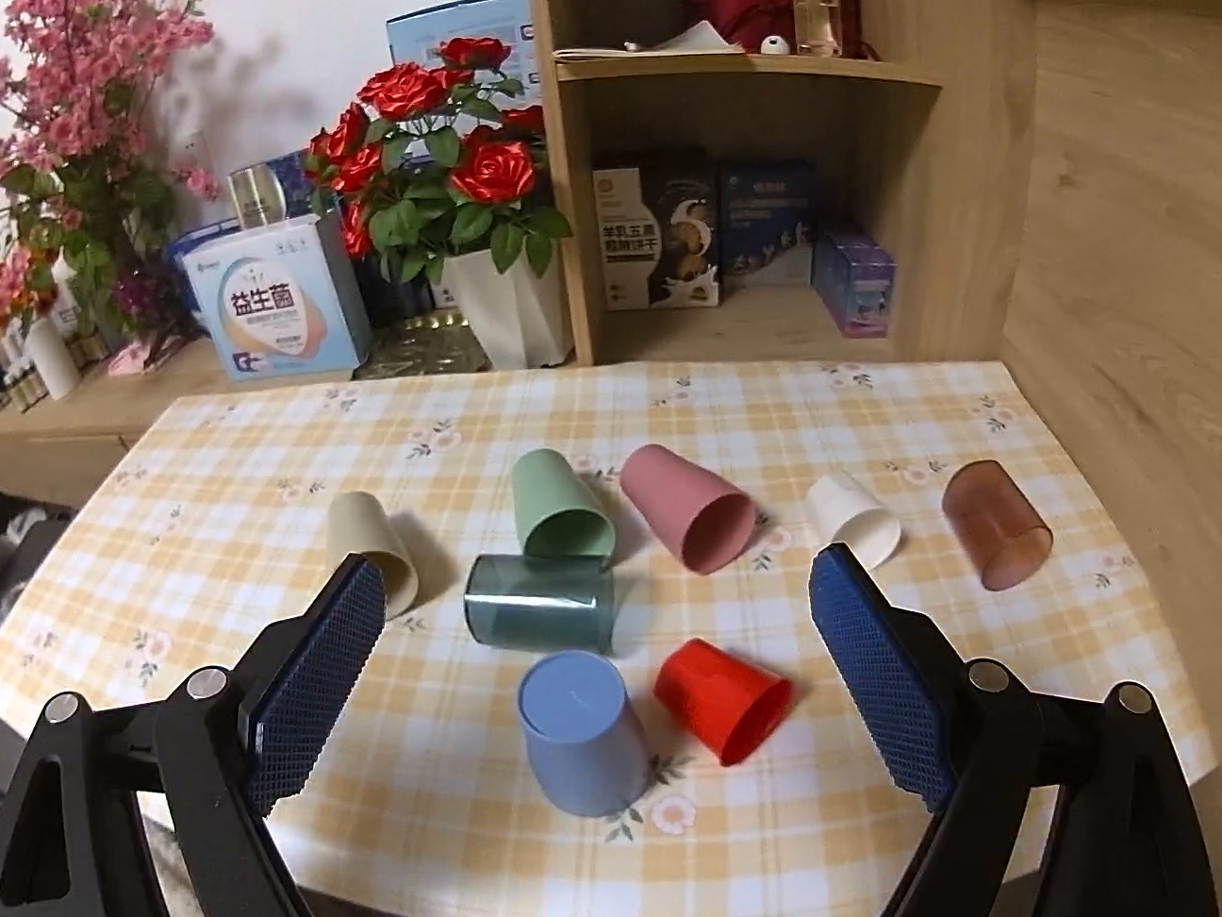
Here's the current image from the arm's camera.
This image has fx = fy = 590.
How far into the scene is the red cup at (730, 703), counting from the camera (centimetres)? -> Looks like 28.4 centimetres.
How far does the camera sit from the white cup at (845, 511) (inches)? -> Somewhere near 15.5 inches.
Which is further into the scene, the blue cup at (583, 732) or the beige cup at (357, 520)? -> The beige cup is the more distant one.
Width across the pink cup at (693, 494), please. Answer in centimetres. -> 6.3 centimetres wide.
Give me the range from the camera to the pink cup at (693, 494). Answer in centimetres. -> Maybe 41.3 centimetres.
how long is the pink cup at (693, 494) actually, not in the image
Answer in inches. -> I make the pink cup at (693, 494) about 4.7 inches.
